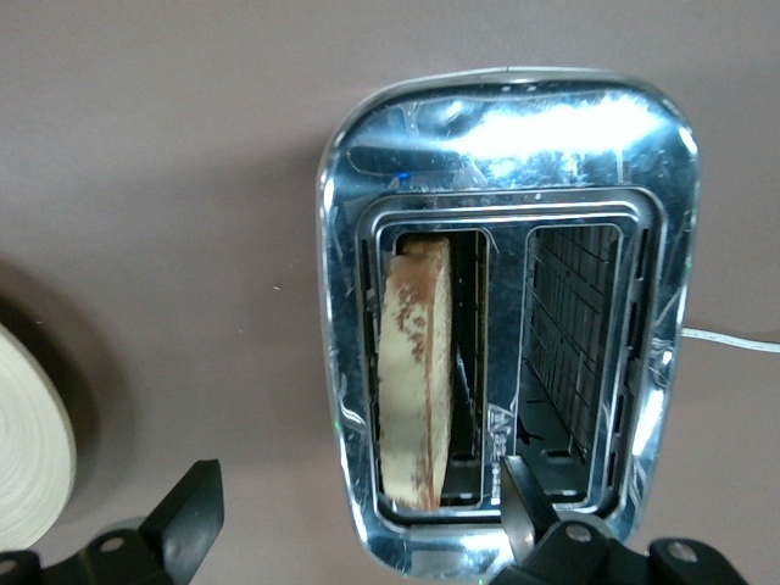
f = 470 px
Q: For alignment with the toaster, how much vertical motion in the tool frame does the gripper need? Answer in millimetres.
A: up 116 millimeters
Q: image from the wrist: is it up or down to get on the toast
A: up
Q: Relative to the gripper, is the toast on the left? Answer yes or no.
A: no
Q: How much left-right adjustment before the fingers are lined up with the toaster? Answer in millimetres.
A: right 52 millimeters
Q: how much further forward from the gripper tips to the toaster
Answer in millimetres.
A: 19 millimeters
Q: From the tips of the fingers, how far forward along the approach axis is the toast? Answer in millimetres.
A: 6 millimeters
